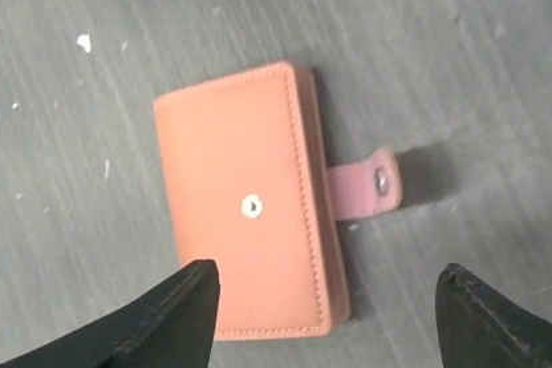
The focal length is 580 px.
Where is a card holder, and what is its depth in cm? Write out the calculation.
Location: (260, 199)
Endpoints: (262, 68), (310, 335)
Span in pixels = sqrt((310 - 262)^2 + (335 - 68)^2) = 271 px
Physical span: about 10.3 cm
Depth = focal length * physical span / span in pixels = 580 * 10.3 / 271 = 22.0 cm
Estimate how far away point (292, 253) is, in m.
0.218
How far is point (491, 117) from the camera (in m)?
0.204
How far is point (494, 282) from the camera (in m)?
0.208
